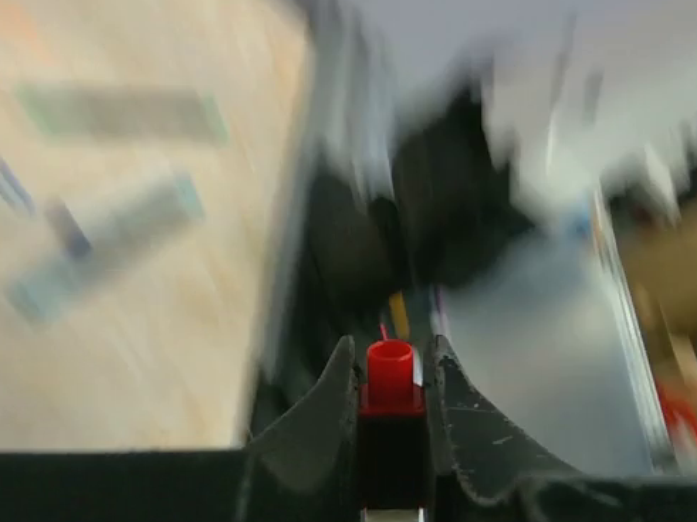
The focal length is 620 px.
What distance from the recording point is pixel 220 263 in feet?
1.121

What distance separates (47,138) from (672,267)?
149.01 inches

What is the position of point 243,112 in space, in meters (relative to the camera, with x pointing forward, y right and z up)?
(0.415, -0.069, 0.098)

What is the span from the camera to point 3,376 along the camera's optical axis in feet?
0.781

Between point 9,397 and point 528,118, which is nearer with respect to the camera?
point 9,397

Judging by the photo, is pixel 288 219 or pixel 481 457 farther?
pixel 288 219

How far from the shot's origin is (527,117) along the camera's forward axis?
267 millimetres

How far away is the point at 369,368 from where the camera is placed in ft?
0.394

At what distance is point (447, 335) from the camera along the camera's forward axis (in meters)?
0.463

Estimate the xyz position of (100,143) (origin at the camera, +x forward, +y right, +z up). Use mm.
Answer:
(318, -124, 59)

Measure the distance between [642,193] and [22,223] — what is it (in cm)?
120.2

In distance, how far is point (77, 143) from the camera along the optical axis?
0.310 metres

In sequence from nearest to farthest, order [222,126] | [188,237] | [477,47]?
[188,237], [222,126], [477,47]

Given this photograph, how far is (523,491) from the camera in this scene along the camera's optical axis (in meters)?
0.040

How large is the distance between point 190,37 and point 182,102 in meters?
0.062

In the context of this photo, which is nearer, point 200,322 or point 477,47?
point 200,322

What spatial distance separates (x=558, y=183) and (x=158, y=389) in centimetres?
20.2

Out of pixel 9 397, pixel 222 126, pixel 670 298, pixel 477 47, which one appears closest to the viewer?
pixel 9 397

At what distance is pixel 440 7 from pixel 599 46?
0.362 metres

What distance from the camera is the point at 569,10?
569mm

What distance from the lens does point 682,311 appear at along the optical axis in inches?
128.41

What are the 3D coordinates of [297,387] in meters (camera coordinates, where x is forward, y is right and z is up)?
(0.335, -0.027, -0.069)

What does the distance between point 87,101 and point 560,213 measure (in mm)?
244
